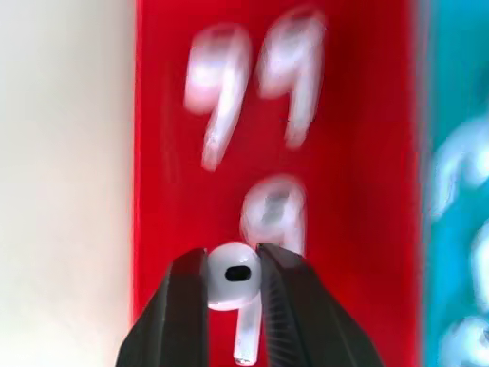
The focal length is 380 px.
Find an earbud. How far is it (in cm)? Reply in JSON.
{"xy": [219, 57], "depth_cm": 13.1}
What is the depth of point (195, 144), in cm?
13.3
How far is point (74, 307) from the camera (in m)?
0.128
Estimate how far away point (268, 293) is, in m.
0.089
